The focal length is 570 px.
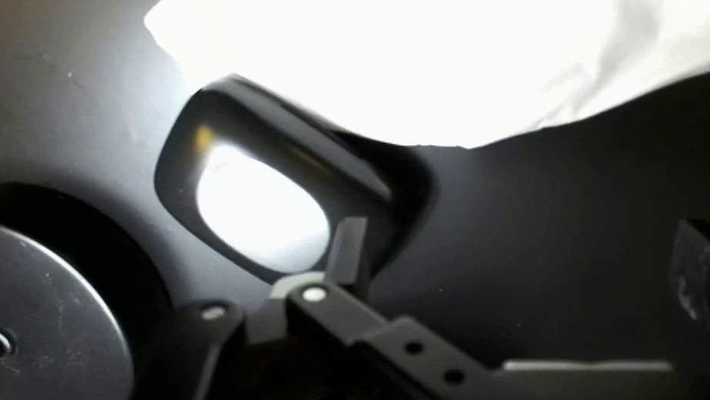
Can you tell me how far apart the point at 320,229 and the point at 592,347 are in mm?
125

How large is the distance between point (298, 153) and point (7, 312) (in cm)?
14.4

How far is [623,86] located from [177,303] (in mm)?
207

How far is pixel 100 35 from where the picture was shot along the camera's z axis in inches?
8.58

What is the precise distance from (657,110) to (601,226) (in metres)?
0.047

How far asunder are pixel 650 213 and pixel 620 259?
2.2cm

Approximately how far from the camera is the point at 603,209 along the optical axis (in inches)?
7.98

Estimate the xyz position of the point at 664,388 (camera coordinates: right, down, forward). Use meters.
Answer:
(0.050, 0.031, 0.089)

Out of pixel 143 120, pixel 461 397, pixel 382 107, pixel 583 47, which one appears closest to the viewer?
pixel 461 397

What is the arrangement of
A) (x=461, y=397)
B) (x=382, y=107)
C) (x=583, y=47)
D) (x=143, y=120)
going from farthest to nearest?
(x=143, y=120), (x=382, y=107), (x=583, y=47), (x=461, y=397)

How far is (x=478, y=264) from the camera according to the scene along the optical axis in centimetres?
22.4

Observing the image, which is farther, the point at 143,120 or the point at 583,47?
the point at 143,120

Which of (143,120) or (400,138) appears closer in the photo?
(400,138)

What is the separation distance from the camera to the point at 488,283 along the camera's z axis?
0.226m

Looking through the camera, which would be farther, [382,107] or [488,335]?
[488,335]

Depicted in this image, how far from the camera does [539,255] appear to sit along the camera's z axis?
0.216 meters

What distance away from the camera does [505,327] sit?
0.233 metres

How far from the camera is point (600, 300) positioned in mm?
218

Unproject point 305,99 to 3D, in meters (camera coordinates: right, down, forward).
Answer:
(-0.017, -0.036, 0.202)

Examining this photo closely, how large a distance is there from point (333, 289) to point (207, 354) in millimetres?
29

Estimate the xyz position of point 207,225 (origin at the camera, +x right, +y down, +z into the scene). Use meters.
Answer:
(-0.052, 0.009, 0.208)

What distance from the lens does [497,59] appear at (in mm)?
182

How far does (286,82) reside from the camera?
20.2 centimetres
